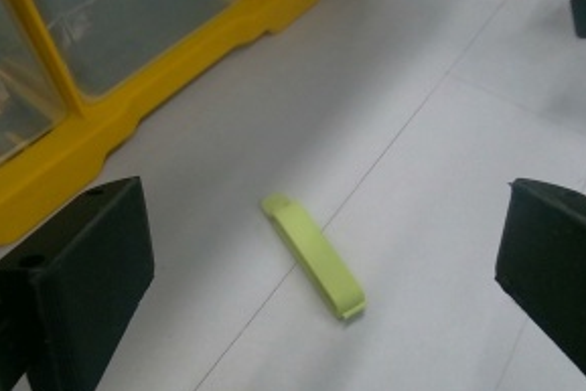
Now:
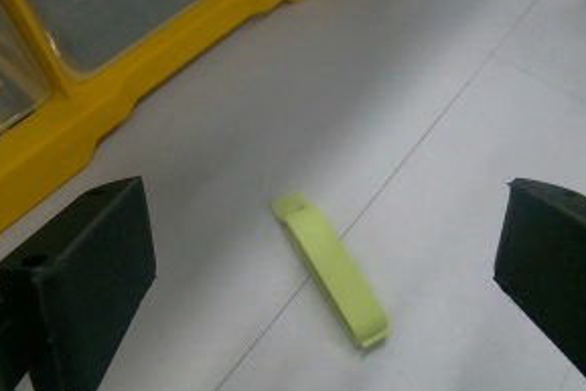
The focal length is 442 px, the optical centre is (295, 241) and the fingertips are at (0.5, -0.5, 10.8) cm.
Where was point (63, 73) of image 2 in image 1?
[78, 96]
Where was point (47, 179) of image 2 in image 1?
[63, 188]
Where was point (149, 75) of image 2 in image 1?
[150, 97]
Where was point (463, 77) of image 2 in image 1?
[424, 93]
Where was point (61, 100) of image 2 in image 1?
[76, 119]
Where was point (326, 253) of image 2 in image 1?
[310, 241]
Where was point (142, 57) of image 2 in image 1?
[145, 82]
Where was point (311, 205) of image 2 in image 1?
[295, 202]
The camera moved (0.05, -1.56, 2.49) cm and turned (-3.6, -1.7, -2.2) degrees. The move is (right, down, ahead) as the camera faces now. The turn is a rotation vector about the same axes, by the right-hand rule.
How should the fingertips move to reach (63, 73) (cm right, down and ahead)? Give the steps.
Match in image 1: (78, 96)
Lens distortion: small
Without the rotation = (78, 96) rotated by (3.6, 1.7, 2.2) degrees = (95, 59)
Parallax in x = 95 - 63 = 32 px
Pixels from centre = 95 - 295 = -200 px
Depth = (focal length * move right - pixels from centre * move ahead) / parallax = (442 * 0.05 - (-200) * 2.49) / 32 = (22.1 - (-498)) / 32 = 520.1 / 32 = 16.3 cm
Right of the camera = (x - centre x) * depth / focal length = (63 - 295) * 16.3 / 442 = -8.6 cm
Down from the camera = (y - centre y) * depth / focal length = (73 - 241) * 16.3 / 442 = -6.2 cm
From the fingertips = (right, down, depth) - fingertips = (-8.6, -6.2, 16.3) - (0.5, -0.5, 10.8) = (-9.1, -5.7, 5.5) cm
Between the fingers? no
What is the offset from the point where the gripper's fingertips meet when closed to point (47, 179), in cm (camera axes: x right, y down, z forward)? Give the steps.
Match in image 1: (63, 188)
Lens distortion: small
Without the rotation = (63, 188) rotated by (3.6, 1.7, 2.2) degrees = (80, 152)
Parallax in x = 80 - 47 = 33 px
Pixels from centre = 80 - 295 = -215 px
Depth = (focal length * move right - pixels from centre * move ahead) / parallax = (442 * 0.05 - (-215) * 2.49) / 33 = (22.1 - (-535.35)) / 33 = 557.45 / 33 = 16.9 cm
Right of the camera = (x - centre x) * depth / focal length = (47 - 295) * 16.9 / 442 = -9.5 cm
Down from the camera = (y - centre y) * depth / focal length = (179 - 241) * 16.9 / 442 = -2.4 cm
From the fingertips = (right, down, depth) - fingertips = (-9.5, -2.4, 16.9) - (0.5, -0.5, 10.8) = (-10.0, -1.9, 6.1) cm
Between the fingers? no
